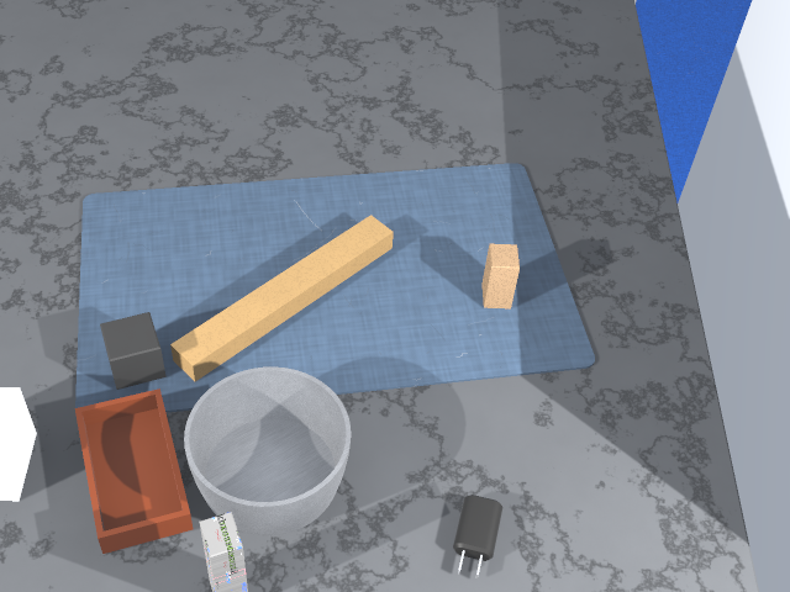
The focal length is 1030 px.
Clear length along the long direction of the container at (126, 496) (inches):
4.0
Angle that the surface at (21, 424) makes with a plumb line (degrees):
0
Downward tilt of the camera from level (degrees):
49
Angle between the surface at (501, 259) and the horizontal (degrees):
0
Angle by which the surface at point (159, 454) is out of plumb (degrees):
90
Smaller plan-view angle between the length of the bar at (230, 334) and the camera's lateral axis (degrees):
45
